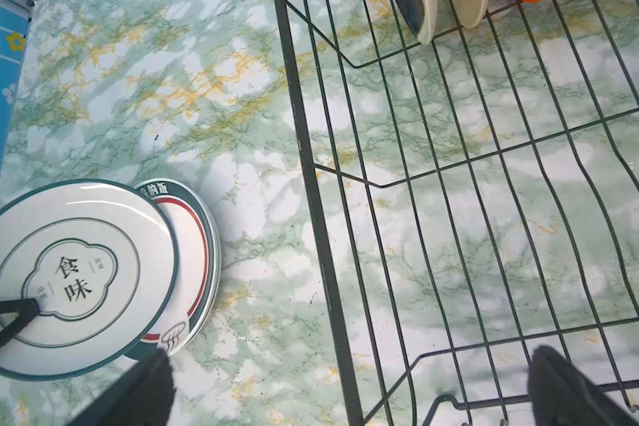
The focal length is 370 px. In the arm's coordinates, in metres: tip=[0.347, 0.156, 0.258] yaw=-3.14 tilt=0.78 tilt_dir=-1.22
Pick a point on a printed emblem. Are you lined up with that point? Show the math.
Printed emblem: pixel (67, 270)
Spot straight below the gripper: (432, 297)
Error right in the image ≈ -0.366 m
Error up in the image ≈ 0.017 m
Image right, in the arm's axes = (cos(yaw), sin(yaw)) = (cos(-3.14), sin(-3.14)) = (-1.000, -0.002)
Image up, in the arm's axes = (-sin(yaw), cos(yaw)) = (0.002, -1.000)
Move = error right × image right + error up × image up = -0.366 × (-1.000, -0.002) + 0.017 × (0.002, -1.000) = (0.366, -0.016) m
Target = tip + move = (0.347, 0.156) + (0.366, -0.016) = (0.713, 0.140) m
Distance to move = √(0.366² + (-0.016)²) = 0.366 m
Lined up (within 0.02 m)? 0.366 ≥ 0.02, so no
